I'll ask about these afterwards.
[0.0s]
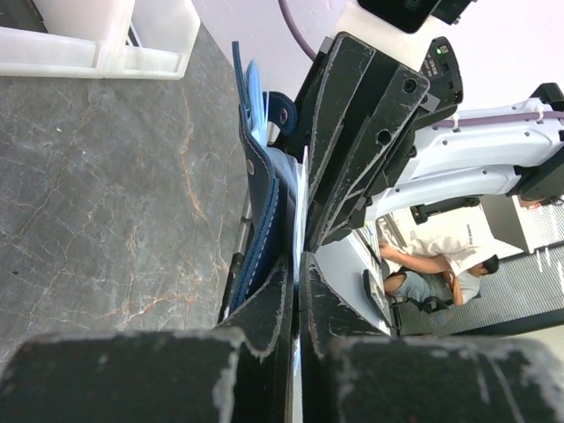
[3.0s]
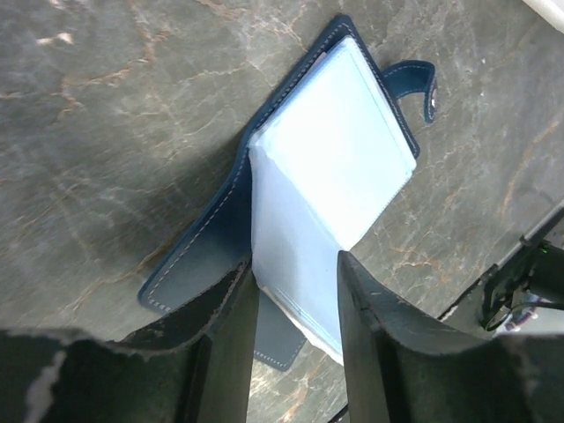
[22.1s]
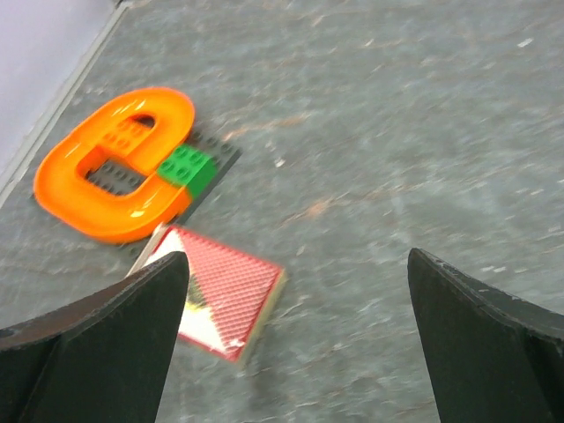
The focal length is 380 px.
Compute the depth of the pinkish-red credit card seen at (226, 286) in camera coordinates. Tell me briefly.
That's 24.5 centimeters.
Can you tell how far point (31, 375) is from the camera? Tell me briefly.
Around 6.9 centimeters.
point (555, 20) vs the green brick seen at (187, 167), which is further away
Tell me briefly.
I think point (555, 20).
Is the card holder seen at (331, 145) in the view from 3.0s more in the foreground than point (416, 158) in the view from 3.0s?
Yes
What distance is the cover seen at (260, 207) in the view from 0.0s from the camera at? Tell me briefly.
The depth is 14.4 centimeters.
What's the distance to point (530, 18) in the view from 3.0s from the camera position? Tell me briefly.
Point (530, 18) in the view from 3.0s sits about 28.2 centimeters away.
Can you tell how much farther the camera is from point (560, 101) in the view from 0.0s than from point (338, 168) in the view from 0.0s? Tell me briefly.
18.5 centimeters behind.
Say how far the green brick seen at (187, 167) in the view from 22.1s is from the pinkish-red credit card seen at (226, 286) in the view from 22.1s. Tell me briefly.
My estimate is 10.1 centimeters.
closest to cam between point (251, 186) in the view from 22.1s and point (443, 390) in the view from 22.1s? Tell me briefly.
That's point (443, 390) in the view from 22.1s.
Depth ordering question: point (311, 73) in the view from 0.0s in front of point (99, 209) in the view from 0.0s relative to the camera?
Yes
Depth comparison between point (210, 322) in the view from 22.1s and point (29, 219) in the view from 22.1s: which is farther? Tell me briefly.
Point (29, 219) in the view from 22.1s is deeper.
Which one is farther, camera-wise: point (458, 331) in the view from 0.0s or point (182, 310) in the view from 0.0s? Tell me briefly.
Point (458, 331) in the view from 0.0s is more distant.
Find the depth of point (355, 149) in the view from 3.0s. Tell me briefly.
Roughly 19.7 centimeters.
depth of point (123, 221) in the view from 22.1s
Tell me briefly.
27.9 centimeters.
